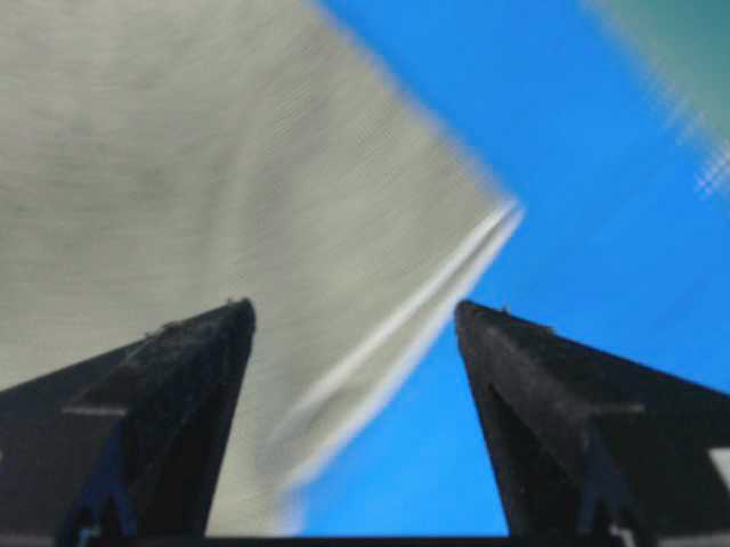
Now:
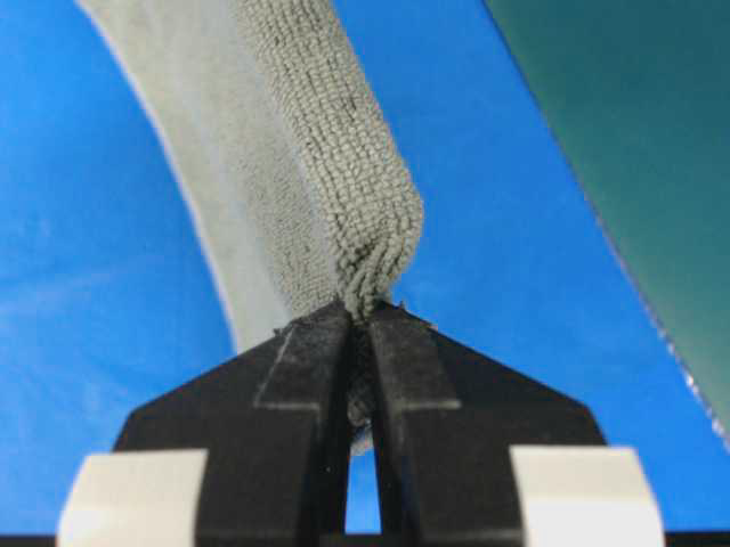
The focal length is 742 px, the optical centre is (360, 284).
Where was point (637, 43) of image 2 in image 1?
out of view
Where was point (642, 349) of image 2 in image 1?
[647, 121]
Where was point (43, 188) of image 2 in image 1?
out of view
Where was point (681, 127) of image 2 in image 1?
out of view
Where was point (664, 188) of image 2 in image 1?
out of view
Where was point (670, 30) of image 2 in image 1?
out of view
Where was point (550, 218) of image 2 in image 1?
out of view
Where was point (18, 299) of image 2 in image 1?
out of view
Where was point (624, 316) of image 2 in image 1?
[617, 86]
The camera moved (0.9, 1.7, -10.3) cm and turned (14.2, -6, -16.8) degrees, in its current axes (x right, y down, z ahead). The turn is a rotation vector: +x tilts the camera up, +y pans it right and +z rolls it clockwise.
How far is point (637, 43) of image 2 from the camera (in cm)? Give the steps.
Same point in image 1: out of view, so can't triangulate
Depth by eye ~ 42.1 cm
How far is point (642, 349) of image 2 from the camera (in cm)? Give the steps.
Same point in image 1: (647, 121)
Lens distortion: small
Corrected for the turn = (647, 121) rotated by (-14.2, 6, 16.8) degrees = (746, 406)
Shift in x = 746 - 642 = 104 px
Pixels from centre = 746 - 360 = 386 px
Depth = (focal length * move right - pixels from centre * move ahead) / shift = (742 * 0.9 - 386 * (-10.3)) / 104 = (667.8 - (-3975.8)) / 104 = 4643.6 / 104 = 44.7 cm
